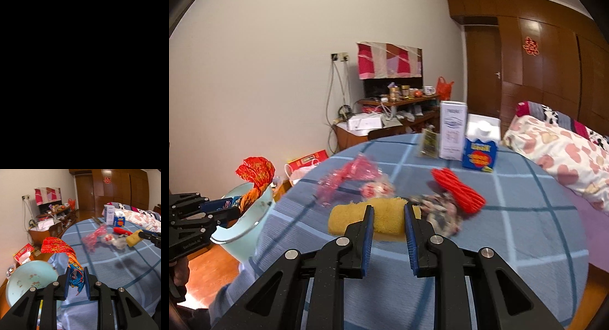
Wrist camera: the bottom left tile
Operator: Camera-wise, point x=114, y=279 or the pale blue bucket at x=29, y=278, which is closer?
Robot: Point x=114, y=279
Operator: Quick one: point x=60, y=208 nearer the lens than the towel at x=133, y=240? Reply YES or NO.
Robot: NO
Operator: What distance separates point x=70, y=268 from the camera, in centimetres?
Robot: 11.5cm
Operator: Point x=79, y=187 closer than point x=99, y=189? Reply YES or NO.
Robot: NO
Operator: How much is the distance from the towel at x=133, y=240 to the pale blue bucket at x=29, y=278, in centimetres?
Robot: 42.2cm
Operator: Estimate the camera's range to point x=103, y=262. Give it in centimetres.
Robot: 22.5cm
